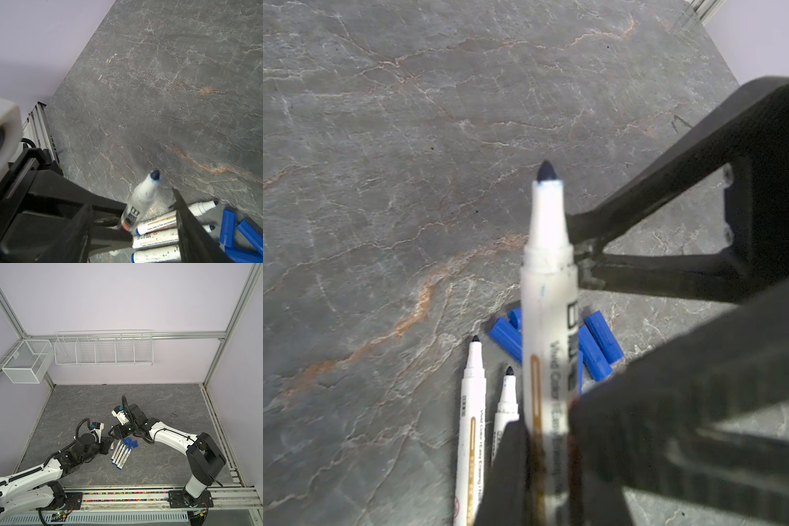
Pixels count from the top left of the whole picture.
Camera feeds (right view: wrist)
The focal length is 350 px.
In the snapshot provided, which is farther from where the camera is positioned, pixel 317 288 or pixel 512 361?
pixel 512 361

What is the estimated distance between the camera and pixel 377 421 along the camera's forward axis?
188mm

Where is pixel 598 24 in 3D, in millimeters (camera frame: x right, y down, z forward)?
(94, -291, 442)

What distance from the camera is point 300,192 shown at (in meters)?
0.212

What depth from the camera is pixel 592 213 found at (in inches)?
4.01

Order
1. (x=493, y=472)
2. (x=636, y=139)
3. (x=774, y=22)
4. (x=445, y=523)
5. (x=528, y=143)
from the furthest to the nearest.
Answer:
(x=774, y=22), (x=636, y=139), (x=528, y=143), (x=445, y=523), (x=493, y=472)

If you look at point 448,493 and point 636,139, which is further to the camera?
point 636,139

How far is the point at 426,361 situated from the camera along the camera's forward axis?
20.8 centimetres

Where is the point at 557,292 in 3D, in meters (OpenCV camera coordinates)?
(0.007, 0.006, 0.080)

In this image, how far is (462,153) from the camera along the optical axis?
0.272 metres

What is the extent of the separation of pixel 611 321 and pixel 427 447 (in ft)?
0.487

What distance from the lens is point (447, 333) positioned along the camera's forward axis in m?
0.218

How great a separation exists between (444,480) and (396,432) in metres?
0.034

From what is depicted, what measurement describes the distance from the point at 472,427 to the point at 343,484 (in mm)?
61

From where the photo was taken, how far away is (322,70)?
0.248m

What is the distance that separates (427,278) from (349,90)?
0.140 meters

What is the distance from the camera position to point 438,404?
202 millimetres
